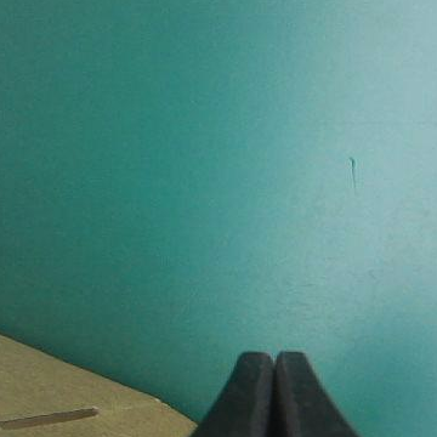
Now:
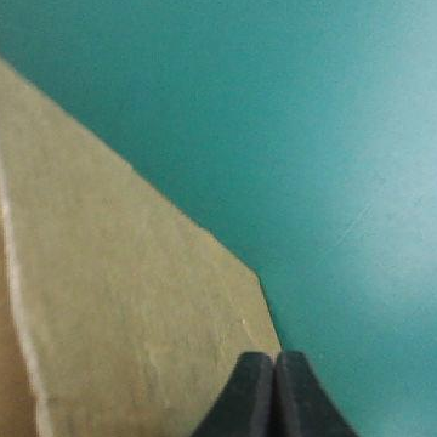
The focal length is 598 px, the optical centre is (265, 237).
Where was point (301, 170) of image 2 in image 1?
[155, 243]
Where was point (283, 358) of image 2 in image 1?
on the gripper
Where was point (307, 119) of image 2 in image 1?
[156, 199]
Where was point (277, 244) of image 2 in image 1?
[141, 309]
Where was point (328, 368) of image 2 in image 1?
[195, 411]
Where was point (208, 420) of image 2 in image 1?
on the gripper
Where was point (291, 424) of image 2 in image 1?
on the gripper
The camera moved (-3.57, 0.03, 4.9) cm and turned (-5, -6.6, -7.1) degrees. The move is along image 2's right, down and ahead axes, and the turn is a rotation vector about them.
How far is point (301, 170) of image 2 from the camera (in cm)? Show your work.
Match in image 1: (155, 243)
Lens distortion: small
With the camera's turn undone = (155, 243) rotated by (5, 6.6, 7.1) degrees = (228, 182)
Disparity in x = 228 - 301 = -73 px
Pixels from centre = 228 - 265 = -37 px
Depth = (focal length * move right - pixels from centre * move ahead) / disparity = (598 * (-3.57) - (-37) * 4.9) / (-73) = (-2134.86 - (-181.3)) / (-73) = -1953.56 / (-73) = 26.8 cm
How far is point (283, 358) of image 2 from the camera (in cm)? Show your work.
Match in image 1: it moves with the camera, so can't triangulate
Estimated depth ≈ 11.3 cm
